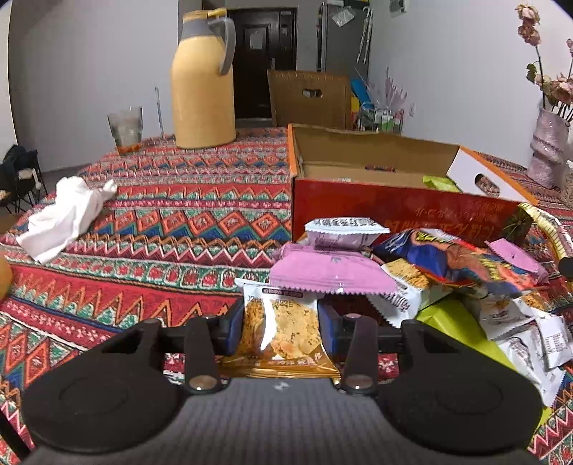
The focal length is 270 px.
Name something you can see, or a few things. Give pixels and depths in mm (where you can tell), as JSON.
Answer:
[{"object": "open red box", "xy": [394, 211], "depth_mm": 228}, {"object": "pink packet", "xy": [330, 275], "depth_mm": 142}, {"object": "table", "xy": [150, 200], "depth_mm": 330}, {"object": "glass", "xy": [125, 128]}, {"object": "yellow thermos", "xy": [202, 89], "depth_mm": 452}, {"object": "clear cracker packet", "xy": [283, 322]}]

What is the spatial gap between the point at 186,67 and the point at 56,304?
1.536ft

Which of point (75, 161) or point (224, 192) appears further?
point (75, 161)

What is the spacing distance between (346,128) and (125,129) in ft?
3.138

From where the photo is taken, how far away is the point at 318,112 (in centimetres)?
107.5

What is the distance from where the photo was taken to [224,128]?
1.724ft

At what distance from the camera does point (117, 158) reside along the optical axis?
50.5 cm

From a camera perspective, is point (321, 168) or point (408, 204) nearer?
point (408, 204)

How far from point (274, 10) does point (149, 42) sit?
2628 millimetres

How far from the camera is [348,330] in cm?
9.9

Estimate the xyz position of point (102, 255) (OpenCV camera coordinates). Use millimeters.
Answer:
(-188, 17, 234)

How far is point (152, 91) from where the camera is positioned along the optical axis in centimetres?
216.0

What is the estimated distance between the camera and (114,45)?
1780 mm

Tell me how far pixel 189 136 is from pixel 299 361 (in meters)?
0.515

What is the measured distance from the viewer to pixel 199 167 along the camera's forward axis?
42.4 cm

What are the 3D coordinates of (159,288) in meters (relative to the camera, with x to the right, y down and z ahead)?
(-0.102, 0.041, 0.204)

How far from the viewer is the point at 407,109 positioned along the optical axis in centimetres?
170.5

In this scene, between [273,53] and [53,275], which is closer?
[53,275]
